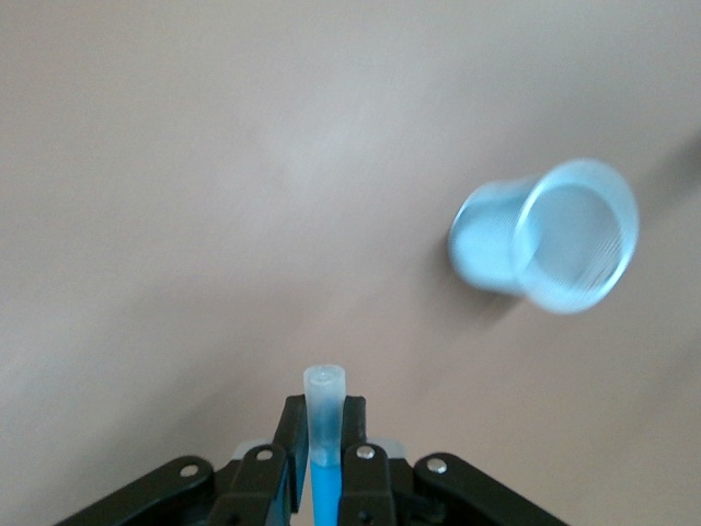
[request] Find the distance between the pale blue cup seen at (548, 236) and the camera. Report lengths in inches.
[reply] ~13.6 inches.
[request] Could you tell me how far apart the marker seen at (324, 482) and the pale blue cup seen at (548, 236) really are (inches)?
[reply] ~10.9 inches.
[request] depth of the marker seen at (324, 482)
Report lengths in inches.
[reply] ~6.1 inches.
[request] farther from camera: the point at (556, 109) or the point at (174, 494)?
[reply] The point at (556, 109).
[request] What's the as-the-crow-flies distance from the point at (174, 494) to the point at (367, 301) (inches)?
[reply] ~10.1 inches.
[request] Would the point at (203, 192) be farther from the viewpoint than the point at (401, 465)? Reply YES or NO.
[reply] YES.
